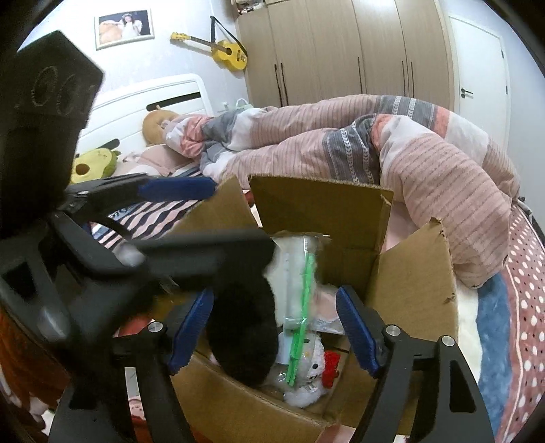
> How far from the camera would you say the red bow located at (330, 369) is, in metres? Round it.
roughly 0.17 metres
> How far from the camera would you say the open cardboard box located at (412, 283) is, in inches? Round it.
roughly 5 inches
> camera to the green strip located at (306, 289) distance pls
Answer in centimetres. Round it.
roughly 17 centimetres
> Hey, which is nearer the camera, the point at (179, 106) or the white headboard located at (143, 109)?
the white headboard located at (143, 109)
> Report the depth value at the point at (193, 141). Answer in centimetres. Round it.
roughly 85 centimetres
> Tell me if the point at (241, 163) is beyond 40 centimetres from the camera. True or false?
true
